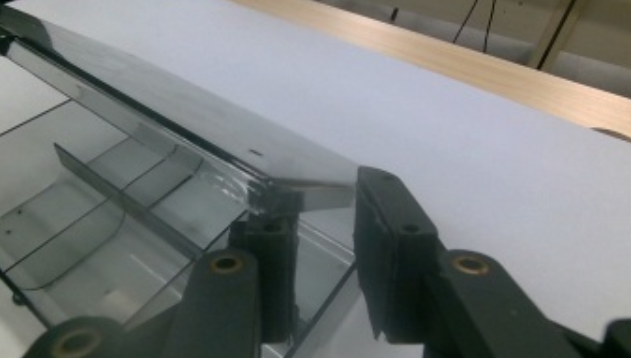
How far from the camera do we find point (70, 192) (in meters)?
0.223

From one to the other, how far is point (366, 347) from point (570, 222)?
14.1cm

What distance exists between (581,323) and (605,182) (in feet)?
0.353

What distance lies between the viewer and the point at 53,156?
221mm

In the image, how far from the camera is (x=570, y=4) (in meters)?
1.167

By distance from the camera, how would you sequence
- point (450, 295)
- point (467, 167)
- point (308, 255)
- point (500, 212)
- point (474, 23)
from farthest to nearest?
point (474, 23) > point (467, 167) > point (500, 212) > point (308, 255) > point (450, 295)

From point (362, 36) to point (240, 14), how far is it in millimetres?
125

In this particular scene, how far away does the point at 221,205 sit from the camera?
224 mm

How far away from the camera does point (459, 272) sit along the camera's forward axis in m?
0.068

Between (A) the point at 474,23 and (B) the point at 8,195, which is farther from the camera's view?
(A) the point at 474,23

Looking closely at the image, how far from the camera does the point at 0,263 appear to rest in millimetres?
190

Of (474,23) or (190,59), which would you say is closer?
(190,59)

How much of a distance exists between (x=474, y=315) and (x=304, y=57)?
31.1 cm

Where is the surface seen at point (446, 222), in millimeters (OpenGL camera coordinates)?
(71, -24, -228)

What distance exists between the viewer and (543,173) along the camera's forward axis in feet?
0.854

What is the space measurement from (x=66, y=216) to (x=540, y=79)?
1.290 feet

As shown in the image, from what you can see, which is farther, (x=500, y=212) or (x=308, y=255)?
(x=500, y=212)

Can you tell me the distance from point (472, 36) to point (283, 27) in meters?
1.205

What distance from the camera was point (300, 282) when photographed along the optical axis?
197 millimetres

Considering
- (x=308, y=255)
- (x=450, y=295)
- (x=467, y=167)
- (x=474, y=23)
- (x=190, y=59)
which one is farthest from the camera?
(x=474, y=23)

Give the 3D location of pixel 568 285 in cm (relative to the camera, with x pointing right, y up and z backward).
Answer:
(12.3, -5.2, -20.5)

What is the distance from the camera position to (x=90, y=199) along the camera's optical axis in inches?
8.66

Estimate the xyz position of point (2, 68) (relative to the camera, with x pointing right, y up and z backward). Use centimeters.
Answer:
(-25.0, 8.9, -30.6)
